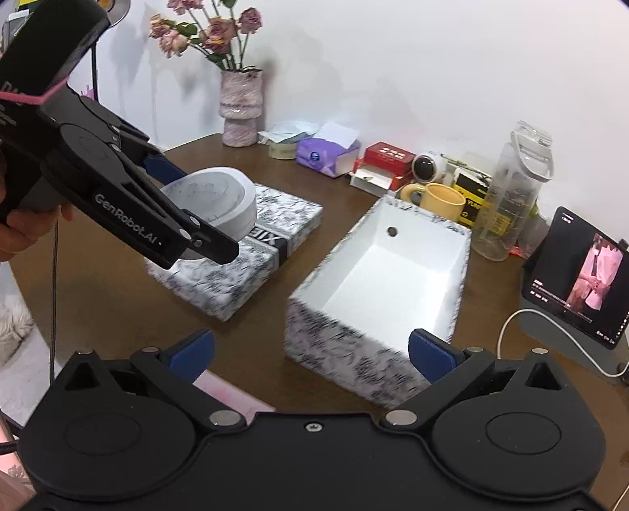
Q1. If I'm looking through this camera, how far away is pixel 107,253 (meters)?
A1. 0.414

Q2. Pixel 518,329 closer than pixel 459,59?
A2. Yes

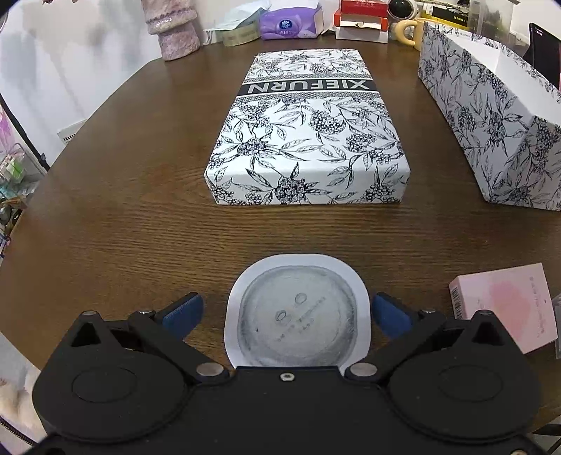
Q3. If I'm looking through this camera, how far away is pixel 374,67 (meters)?
A3. 0.352

Q4. Pixel 352,176 closer than pixel 185,234?
A4. Yes

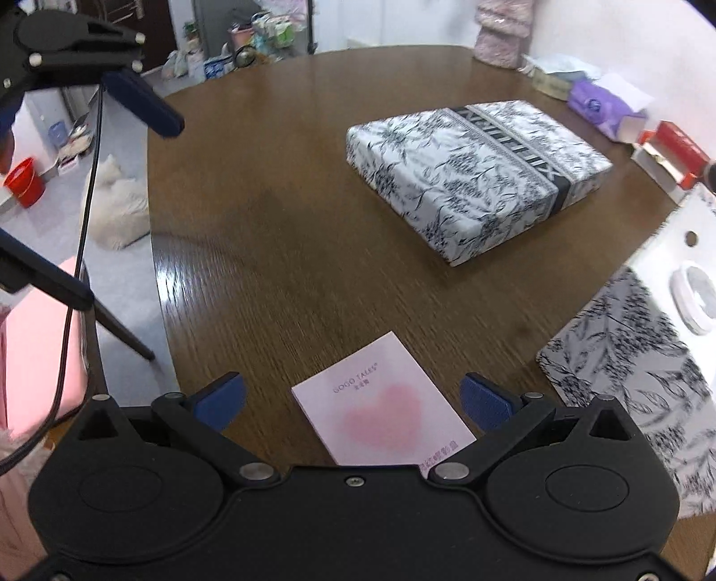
Q5. If I'm looking through this camera, how far away is pixel 314,399 (meters)?
A5. 0.157

